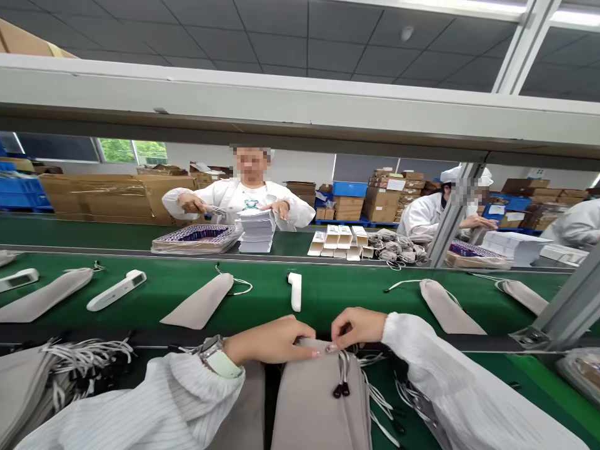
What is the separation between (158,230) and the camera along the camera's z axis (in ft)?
3.89

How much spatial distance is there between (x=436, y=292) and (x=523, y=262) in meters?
0.58

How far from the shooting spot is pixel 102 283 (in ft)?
1.89

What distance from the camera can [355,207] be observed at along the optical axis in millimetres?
3374

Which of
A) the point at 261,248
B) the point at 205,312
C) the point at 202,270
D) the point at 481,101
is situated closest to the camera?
the point at 481,101

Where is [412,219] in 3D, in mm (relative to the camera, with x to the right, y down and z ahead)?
(612, -44, 1010)

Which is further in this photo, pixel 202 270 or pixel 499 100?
pixel 202 270

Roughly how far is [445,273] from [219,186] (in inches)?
43.67

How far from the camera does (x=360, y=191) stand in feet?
10.88

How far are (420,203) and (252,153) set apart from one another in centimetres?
94.2

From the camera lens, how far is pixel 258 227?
2.293 feet

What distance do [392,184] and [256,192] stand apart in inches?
111.91

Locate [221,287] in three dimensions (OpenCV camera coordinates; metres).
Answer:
(-0.185, 0.197, 0.474)

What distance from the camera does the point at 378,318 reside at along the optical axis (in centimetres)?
27.8

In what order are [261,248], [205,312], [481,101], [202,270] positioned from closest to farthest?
[481,101]
[205,312]
[202,270]
[261,248]

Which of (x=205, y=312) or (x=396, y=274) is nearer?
(x=205, y=312)

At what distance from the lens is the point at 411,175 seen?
10.285 ft

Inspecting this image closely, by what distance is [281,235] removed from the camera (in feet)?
3.63

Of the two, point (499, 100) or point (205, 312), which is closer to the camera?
point (499, 100)

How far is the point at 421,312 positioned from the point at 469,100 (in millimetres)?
538

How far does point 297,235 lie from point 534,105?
3.117ft

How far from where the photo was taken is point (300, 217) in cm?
89.3

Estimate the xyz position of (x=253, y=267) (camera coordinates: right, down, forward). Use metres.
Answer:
(-0.147, 0.178, 0.634)
